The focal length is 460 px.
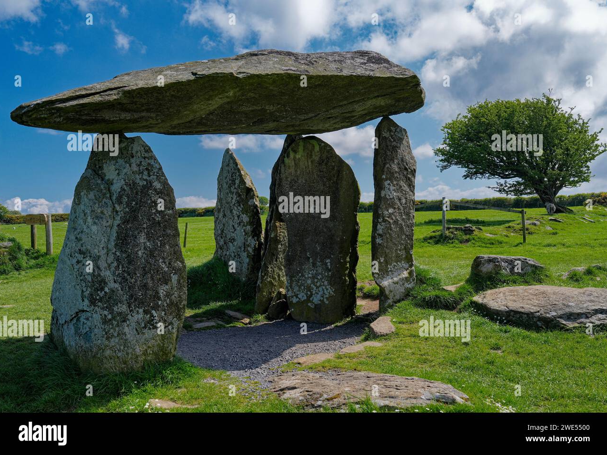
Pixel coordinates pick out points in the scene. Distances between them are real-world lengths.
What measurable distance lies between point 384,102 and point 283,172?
329 cm

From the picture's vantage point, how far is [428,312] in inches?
433

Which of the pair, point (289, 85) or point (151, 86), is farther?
point (289, 85)

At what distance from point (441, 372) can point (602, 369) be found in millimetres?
2742

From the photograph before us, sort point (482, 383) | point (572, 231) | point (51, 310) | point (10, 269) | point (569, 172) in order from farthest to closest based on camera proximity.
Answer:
point (569, 172)
point (572, 231)
point (10, 269)
point (51, 310)
point (482, 383)

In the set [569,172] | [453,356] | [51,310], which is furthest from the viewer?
[569,172]

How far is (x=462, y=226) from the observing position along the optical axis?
24.4m

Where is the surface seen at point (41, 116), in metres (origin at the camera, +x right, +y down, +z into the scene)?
(-4.10, -1.73, 7.19)

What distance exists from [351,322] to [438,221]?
22.6 meters

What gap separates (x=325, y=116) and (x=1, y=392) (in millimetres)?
8034

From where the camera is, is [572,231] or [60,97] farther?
[572,231]

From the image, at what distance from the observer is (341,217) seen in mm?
12202

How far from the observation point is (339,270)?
40.0 ft

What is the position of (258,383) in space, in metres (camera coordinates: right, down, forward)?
(-0.73, 2.56, 7.52)

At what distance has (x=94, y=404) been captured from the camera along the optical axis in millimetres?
6626

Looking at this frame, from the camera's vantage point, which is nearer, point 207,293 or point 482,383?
point 482,383

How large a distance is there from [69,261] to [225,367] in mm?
3307

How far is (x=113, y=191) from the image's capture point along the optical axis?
25.1ft

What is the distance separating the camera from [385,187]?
11.5 metres

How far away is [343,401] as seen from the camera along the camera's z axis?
5847 mm

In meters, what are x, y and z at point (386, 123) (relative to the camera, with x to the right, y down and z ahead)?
(2.13, -2.65, 11.72)

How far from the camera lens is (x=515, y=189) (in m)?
39.3

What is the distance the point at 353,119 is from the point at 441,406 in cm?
768
